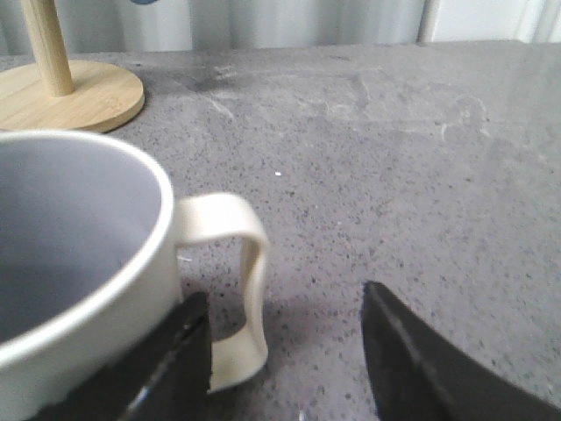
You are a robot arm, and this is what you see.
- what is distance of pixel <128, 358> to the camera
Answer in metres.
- Around 0.082 m
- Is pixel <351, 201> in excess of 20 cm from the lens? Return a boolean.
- True
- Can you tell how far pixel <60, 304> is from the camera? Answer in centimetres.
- Around 13.7 cm
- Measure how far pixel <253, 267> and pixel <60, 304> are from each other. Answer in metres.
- Around 0.066 m
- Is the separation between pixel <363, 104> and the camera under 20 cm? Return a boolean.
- False
